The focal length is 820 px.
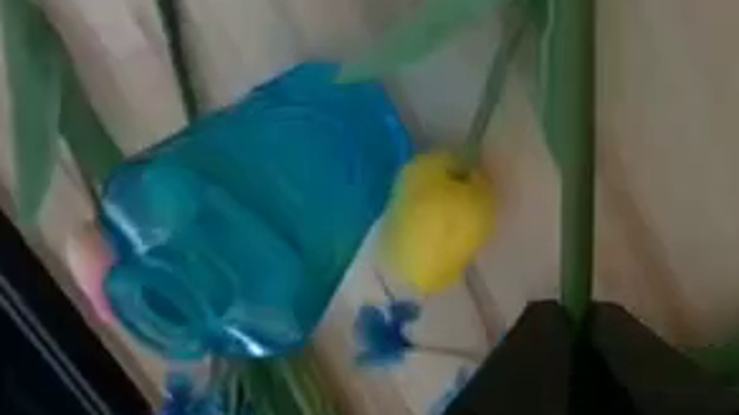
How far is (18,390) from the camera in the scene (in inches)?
86.06

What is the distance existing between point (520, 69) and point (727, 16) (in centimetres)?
6.4

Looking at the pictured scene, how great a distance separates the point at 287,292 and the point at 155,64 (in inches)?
5.21

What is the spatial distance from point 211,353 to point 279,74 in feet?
0.332

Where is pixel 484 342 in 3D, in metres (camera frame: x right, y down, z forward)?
(0.046, 0.053, 0.320)

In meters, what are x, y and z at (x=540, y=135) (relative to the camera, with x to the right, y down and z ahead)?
(0.054, -0.023, 0.252)

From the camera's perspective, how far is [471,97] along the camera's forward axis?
25.7 centimetres

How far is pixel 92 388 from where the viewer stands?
461 mm

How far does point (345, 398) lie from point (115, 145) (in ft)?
0.489

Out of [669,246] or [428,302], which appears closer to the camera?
[669,246]

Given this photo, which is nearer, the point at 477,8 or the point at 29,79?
the point at 477,8

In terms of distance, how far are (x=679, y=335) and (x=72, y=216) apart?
28.0cm

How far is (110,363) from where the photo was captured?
0.465 metres

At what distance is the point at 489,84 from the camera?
251 millimetres

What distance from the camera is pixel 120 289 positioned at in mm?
233

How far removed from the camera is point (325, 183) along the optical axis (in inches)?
9.37

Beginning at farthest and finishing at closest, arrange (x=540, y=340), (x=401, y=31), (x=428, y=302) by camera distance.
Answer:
(x=428, y=302), (x=401, y=31), (x=540, y=340)

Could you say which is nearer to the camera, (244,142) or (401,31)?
(244,142)

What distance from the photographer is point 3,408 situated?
2156 millimetres

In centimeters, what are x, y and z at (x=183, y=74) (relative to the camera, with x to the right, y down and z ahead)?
(-6.5, -4.8, 31.1)

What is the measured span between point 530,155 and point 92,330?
29.0cm

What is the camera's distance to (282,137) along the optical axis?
0.777 feet

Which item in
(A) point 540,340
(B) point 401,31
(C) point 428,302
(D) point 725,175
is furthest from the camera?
(C) point 428,302
